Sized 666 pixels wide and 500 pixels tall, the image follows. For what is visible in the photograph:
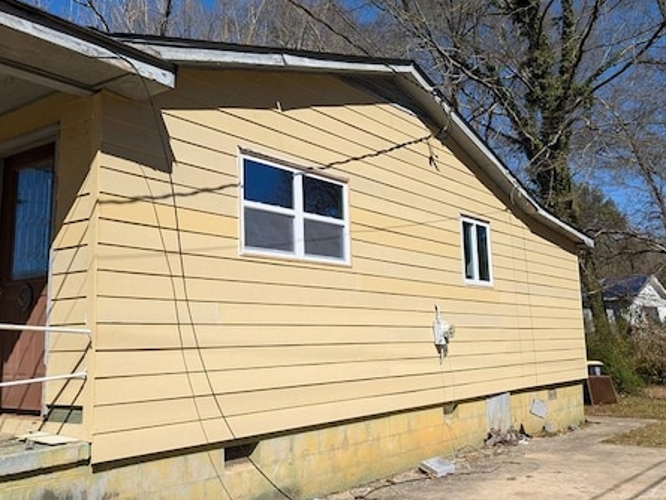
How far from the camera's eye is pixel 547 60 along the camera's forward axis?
1928cm

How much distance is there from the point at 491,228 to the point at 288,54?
4903 mm

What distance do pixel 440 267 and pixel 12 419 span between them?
17.4 ft

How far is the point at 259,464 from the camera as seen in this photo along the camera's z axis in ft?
19.9

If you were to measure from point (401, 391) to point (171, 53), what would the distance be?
447cm

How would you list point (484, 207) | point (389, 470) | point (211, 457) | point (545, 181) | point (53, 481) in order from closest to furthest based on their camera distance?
point (53, 481)
point (211, 457)
point (389, 470)
point (484, 207)
point (545, 181)

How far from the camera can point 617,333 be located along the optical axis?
67.8ft

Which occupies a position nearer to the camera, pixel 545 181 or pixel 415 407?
pixel 415 407

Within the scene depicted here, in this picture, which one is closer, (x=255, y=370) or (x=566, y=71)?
(x=255, y=370)

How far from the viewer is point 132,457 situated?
16.4 ft

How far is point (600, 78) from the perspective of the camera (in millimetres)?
19482

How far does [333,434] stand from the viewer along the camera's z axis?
22.6 ft

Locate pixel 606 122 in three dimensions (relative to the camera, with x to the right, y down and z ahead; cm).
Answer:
(757, -354, 1889)

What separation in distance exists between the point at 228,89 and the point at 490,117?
15.4 metres

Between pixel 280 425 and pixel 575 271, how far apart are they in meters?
8.51

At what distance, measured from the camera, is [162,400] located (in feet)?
17.2

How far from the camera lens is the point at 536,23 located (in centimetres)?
1910

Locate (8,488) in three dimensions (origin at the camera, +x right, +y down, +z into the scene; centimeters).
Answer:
(-195, 144, 429)

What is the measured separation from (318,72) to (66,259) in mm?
3355

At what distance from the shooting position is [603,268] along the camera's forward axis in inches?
1134

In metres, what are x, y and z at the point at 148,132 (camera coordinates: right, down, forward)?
(-1.45, -0.93, 5.50)

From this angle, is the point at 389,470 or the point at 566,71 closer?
the point at 389,470

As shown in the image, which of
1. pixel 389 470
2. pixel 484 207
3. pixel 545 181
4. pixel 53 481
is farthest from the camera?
pixel 545 181
